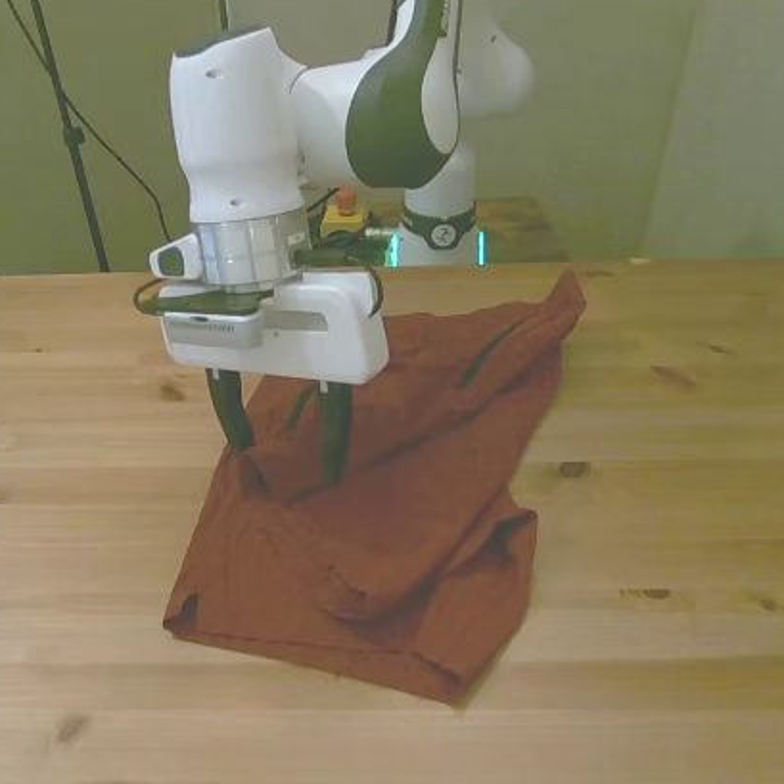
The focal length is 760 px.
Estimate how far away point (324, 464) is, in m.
0.595
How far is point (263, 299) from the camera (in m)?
0.562
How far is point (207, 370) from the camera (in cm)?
63.7
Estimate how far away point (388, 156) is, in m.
0.537
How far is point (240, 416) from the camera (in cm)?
64.5
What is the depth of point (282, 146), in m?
0.533
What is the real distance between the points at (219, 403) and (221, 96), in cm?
25.8
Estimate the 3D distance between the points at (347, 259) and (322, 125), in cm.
10.6
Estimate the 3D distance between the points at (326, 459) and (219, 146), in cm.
25.1
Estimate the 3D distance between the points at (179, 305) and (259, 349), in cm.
8.5
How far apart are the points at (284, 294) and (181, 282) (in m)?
0.097
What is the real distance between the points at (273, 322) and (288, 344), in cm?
2.1
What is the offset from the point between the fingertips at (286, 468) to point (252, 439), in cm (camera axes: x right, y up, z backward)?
-3.1, 2.1, -2.3
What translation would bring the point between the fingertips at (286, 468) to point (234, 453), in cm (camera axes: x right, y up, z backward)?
-4.5, 1.1, -1.4
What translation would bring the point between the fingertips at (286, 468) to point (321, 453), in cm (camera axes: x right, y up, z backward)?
2.9, 2.0, 4.3
